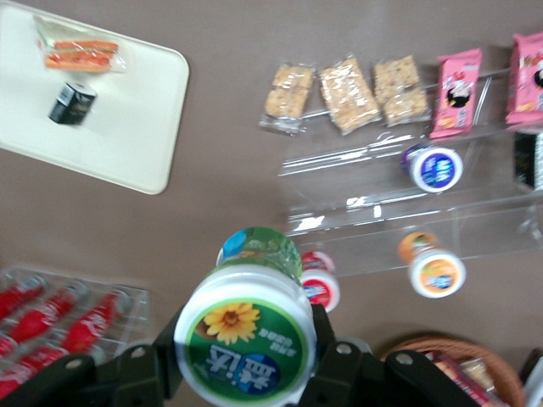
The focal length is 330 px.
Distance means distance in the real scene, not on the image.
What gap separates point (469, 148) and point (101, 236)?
0.718 metres

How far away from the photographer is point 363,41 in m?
0.528

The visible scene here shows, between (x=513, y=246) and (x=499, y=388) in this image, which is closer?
(x=513, y=246)

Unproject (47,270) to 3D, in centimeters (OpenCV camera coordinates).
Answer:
(-50.0, 14.7, 71.2)

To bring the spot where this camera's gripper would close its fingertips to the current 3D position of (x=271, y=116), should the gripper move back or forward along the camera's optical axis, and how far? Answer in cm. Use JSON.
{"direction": "forward", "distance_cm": 38.3}

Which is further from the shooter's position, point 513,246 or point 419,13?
point 513,246

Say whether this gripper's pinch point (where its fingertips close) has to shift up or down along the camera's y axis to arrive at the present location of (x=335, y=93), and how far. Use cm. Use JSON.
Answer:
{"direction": "up", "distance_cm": 23.1}

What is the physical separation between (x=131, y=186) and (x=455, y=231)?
2.009 feet

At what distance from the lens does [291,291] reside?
4.95 inches

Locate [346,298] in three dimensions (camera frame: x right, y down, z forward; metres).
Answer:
(0.140, 0.185, 0.643)

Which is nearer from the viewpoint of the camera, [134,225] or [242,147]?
[242,147]

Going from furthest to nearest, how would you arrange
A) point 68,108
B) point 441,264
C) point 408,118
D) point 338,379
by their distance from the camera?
1. point 68,108
2. point 408,118
3. point 441,264
4. point 338,379

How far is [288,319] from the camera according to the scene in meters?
0.119

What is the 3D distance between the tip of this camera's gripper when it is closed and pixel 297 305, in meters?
0.041

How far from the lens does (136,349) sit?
106 mm

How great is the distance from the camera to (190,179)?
62.2 centimetres

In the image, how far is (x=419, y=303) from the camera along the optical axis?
0.627 m

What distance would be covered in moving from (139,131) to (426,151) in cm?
49.1

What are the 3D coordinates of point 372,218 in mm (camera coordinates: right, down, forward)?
(178, 26, 596)

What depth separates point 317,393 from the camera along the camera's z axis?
78 millimetres

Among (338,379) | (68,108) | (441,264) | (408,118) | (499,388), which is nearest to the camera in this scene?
(338,379)

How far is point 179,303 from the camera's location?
2.271ft

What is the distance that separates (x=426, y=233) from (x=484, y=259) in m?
0.251

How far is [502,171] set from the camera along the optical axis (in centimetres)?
54.6

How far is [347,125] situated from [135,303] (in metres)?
0.555

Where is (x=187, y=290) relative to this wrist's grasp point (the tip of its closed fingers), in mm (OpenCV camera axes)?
(-173, 128, 527)

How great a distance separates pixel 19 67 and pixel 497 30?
0.831m
